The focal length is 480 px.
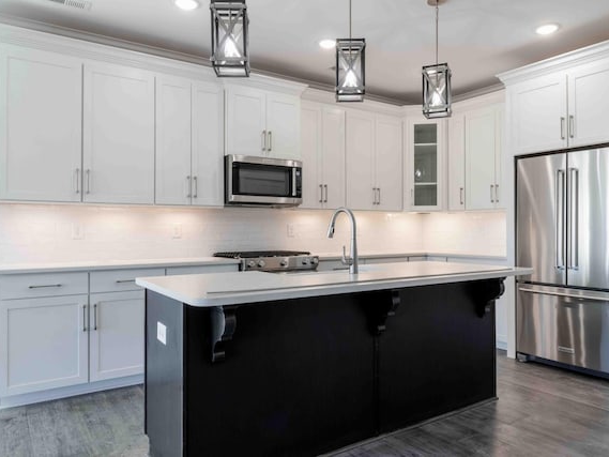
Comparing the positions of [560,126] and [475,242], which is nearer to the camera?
[560,126]

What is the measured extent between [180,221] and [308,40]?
77.2 inches

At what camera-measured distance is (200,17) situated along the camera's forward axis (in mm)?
3586

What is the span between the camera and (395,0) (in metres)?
3.29

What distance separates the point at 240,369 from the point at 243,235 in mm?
2622

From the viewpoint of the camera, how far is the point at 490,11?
3423 millimetres

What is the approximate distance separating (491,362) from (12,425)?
121 inches

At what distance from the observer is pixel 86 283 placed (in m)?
3.43

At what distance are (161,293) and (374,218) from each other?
3867 millimetres

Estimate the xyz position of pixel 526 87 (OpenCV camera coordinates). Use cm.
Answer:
(197, -126, 420)

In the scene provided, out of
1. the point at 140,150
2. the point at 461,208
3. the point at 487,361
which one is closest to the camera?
the point at 487,361

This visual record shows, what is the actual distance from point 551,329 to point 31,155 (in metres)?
4.27

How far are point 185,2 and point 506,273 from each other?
9.19 feet

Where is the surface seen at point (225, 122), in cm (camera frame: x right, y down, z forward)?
(-70, -93, 424)

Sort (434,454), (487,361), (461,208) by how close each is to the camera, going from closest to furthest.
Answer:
1. (434,454)
2. (487,361)
3. (461,208)

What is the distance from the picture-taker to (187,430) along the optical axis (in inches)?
81.2

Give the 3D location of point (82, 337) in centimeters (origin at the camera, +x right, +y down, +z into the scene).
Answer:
(-156, 77, 341)

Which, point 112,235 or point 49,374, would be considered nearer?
point 49,374

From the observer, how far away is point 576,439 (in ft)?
8.65

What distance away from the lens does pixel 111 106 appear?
12.3ft

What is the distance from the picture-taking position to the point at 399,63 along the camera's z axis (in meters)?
4.57

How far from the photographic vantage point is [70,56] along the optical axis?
359 centimetres
